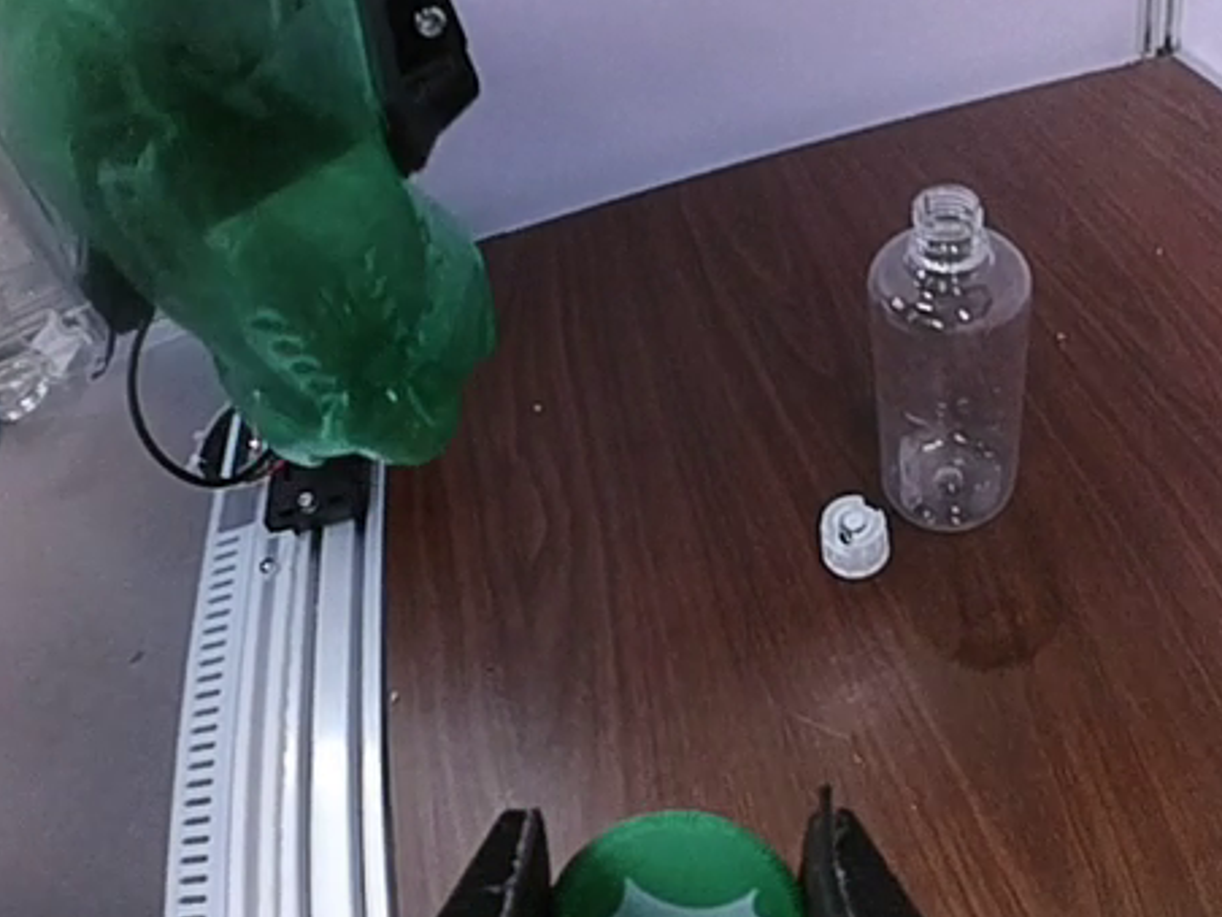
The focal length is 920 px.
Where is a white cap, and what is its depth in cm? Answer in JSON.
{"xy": [852, 528], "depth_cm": 41.8}
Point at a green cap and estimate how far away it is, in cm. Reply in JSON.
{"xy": [679, 907], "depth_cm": 8.2}
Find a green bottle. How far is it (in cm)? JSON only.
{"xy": [179, 82], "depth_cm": 10.3}
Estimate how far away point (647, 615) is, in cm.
43.5
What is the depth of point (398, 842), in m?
0.369
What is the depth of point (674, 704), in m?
0.397
